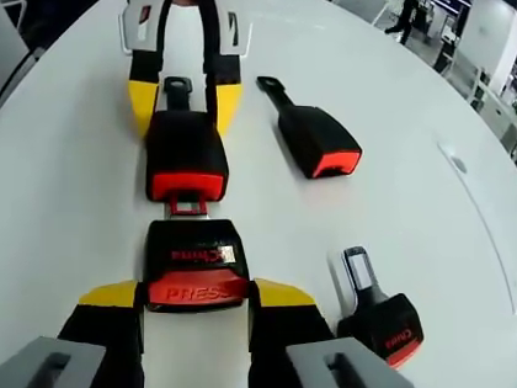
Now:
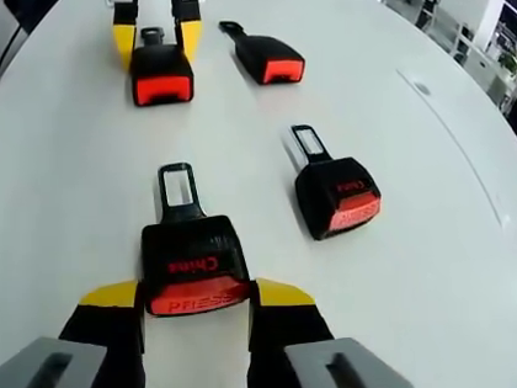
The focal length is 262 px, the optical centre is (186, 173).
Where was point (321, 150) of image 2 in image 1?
[371, 282]
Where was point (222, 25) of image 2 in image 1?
[260, 81]
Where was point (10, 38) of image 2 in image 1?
[13, 64]
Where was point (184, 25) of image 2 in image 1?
[219, 89]
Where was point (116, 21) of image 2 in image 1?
[133, 76]
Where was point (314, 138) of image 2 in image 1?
[366, 265]
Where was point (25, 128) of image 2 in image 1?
[11, 202]
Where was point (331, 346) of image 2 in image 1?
on the gripper
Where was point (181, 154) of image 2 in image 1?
hidden
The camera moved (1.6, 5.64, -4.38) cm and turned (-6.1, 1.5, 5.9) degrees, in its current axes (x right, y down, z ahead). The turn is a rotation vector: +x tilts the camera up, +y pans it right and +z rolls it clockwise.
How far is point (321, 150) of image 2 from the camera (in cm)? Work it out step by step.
In image 1: (371, 282)
Lens distortion: too large to triangulate
Estimated depth ~ 17.2 cm
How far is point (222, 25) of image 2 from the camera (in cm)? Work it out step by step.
In image 1: (260, 81)
Lens distortion: too large to triangulate
Estimated depth ~ 30.7 cm
